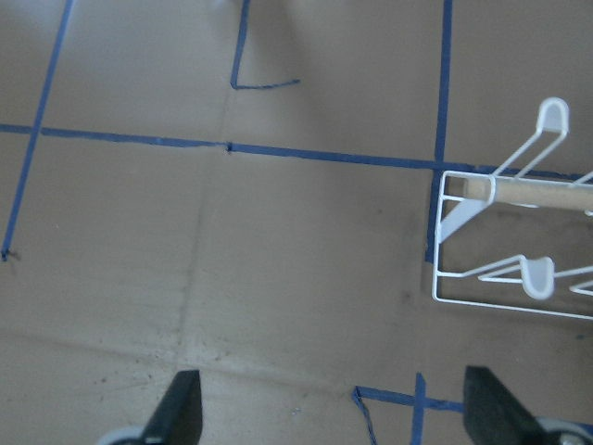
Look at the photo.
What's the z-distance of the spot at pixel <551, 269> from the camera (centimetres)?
27.5
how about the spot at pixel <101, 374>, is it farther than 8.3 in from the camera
yes
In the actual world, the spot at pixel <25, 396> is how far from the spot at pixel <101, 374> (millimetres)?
93
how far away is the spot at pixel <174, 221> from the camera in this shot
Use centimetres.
49.0
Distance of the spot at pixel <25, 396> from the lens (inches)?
18.7
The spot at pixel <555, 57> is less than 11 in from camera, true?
no
